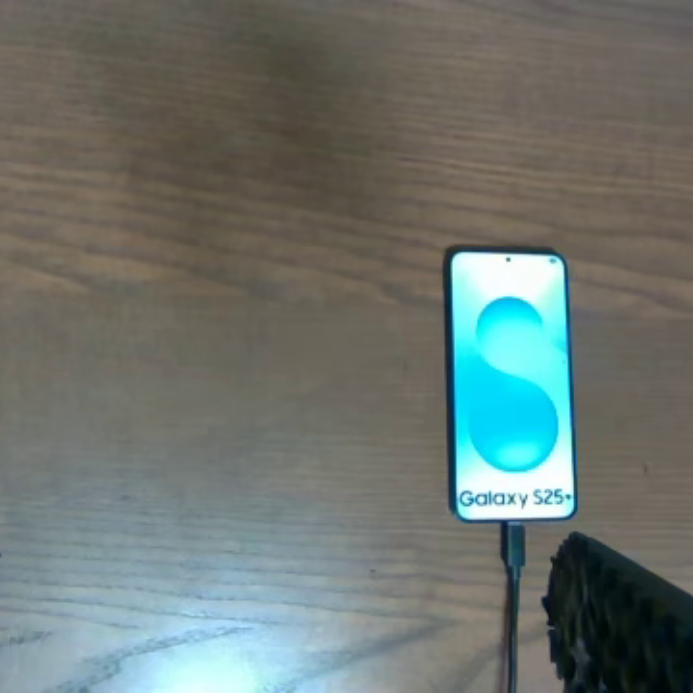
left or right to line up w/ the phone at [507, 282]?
right

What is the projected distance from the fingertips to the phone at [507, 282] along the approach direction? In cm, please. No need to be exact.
28

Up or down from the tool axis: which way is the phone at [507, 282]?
down

